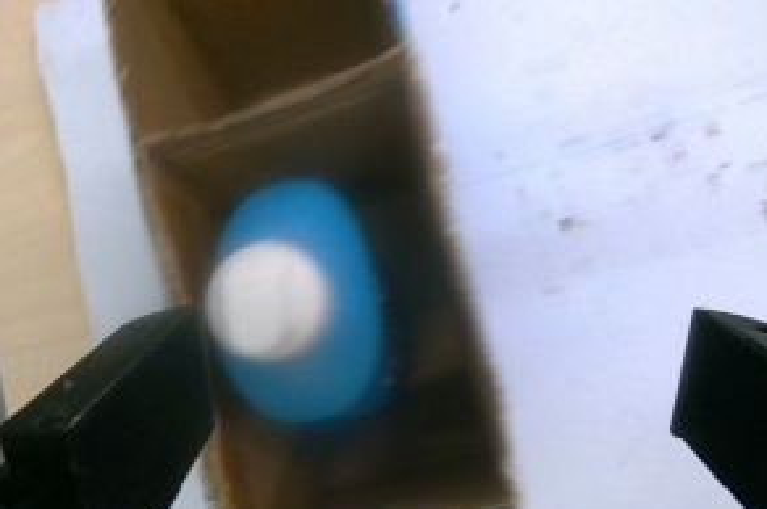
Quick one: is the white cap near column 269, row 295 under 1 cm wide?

No

